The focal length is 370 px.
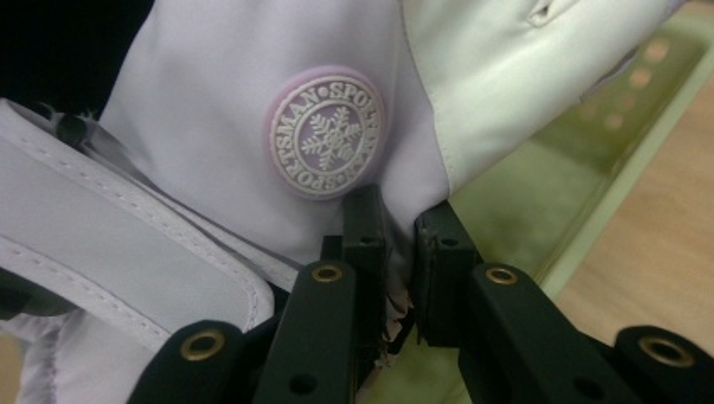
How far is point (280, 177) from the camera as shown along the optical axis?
0.092 meters

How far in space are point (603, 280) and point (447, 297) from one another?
0.509ft

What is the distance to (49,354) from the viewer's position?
0.388 feet

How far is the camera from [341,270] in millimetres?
71

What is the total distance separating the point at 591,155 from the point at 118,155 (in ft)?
0.792

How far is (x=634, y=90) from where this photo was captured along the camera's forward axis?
193 millimetres

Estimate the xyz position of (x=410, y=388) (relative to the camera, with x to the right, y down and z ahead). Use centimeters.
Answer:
(2.6, 9.1, 17.7)

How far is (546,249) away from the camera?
199 mm

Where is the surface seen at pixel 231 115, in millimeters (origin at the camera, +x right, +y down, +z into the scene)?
(-30, -21, 87)

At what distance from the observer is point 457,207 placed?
221 millimetres

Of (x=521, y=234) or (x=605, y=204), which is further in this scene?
(x=521, y=234)

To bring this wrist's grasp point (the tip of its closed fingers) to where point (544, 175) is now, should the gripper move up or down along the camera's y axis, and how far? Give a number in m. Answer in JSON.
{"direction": "up", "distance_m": 0.022}

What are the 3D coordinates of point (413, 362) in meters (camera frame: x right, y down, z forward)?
(0.028, 0.080, 0.182)

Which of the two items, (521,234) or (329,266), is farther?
(521,234)

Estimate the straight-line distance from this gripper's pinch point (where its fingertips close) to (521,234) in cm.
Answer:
12.6

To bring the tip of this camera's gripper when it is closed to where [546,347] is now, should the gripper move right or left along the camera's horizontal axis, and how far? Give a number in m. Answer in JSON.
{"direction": "right", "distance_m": 0.019}

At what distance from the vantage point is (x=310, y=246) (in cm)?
9.9

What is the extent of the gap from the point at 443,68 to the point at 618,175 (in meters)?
0.086

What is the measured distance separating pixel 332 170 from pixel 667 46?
0.597 ft

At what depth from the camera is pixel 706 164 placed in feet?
0.688

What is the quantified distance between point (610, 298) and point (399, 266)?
14.9 centimetres

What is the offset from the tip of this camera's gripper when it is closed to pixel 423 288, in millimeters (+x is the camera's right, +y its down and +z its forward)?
(6, 13, -30)

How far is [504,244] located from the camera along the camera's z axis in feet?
0.671

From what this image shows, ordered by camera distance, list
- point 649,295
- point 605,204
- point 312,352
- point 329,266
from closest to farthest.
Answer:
point 312,352
point 329,266
point 605,204
point 649,295

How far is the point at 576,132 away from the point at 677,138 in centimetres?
5.7

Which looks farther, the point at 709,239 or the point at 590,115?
the point at 590,115

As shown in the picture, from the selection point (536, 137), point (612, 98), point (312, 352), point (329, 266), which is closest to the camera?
point (312, 352)
